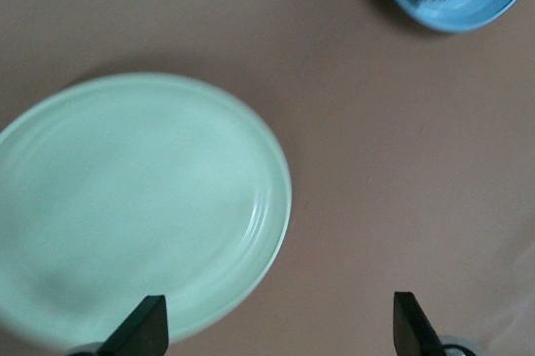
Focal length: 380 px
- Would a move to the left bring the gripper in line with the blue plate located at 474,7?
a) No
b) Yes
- a
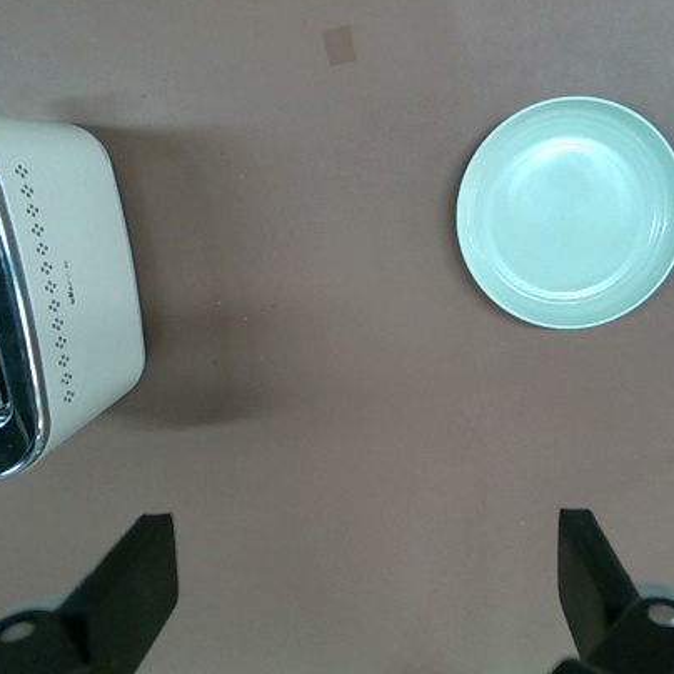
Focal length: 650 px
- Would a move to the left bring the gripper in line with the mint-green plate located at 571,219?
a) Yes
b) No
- b
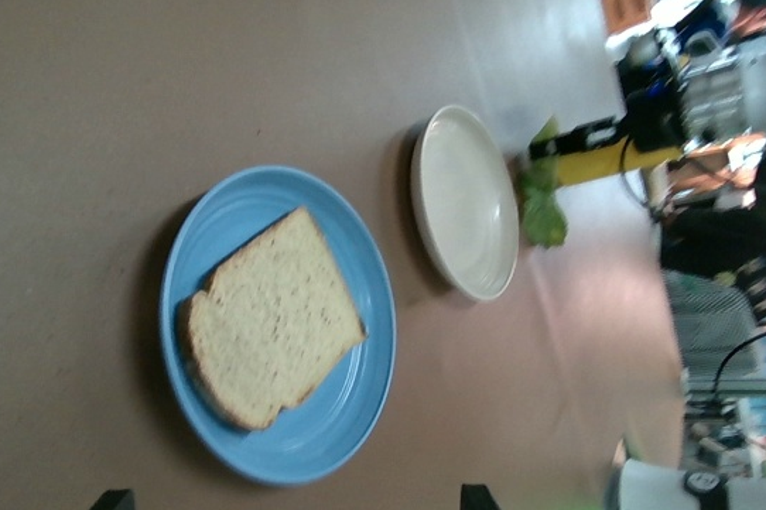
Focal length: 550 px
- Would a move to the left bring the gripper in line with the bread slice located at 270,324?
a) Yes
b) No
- a
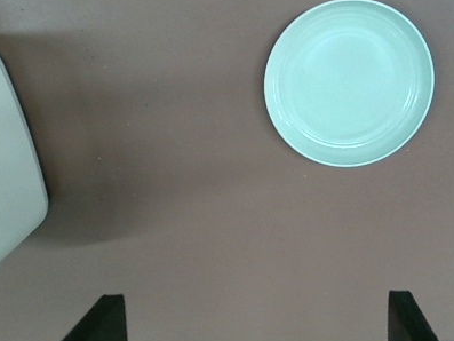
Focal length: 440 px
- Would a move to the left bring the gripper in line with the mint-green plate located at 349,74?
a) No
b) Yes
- a
